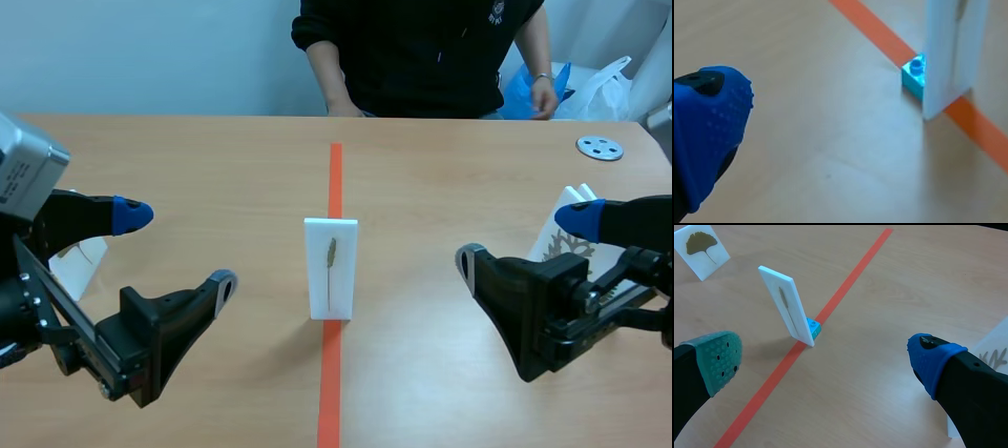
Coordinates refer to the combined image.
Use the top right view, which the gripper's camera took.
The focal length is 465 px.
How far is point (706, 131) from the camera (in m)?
0.09
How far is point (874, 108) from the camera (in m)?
0.33
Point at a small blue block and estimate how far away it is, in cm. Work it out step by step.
Location: (914, 74)
Edge pixels: (913, 58), (913, 96)
Span in pixels = 96 − 58 = 38 px
True span ≈ 2.7 cm
Depth = focal length × true span ÷ span in pixels = 465 × 2.7 ÷ 38 = 33.0 cm
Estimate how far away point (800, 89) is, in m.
0.34
